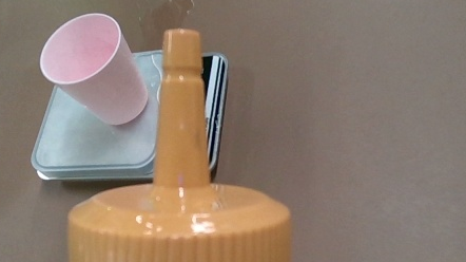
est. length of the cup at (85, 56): 3.9 inches.
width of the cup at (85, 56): 2.6 inches.
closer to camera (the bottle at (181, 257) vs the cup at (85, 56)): The bottle.
